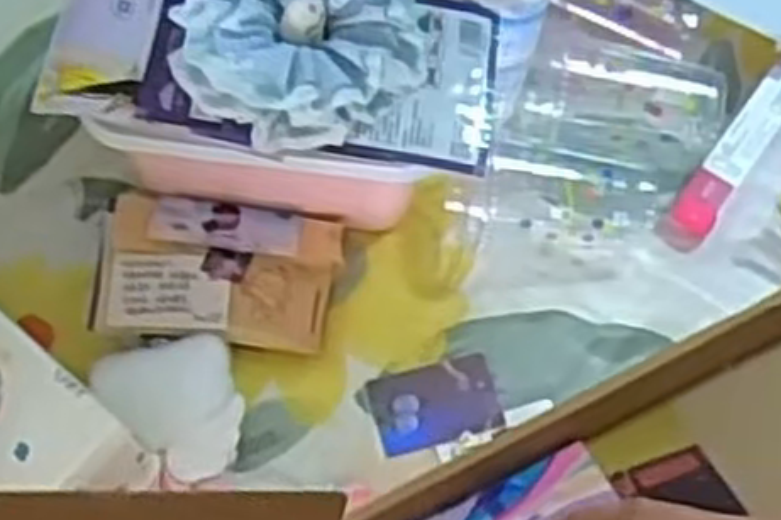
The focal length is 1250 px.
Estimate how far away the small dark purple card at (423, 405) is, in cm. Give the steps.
Edges: (374, 423), (495, 383)
True size: about 8.7 cm
Size in pixels = sqrt((495 - 374)^2 + (423 - 383)^2) = 127 px
Distance from the camera = focal length * true size / size in pixels = 1250 * 8.7 / 127 = 85.6 cm
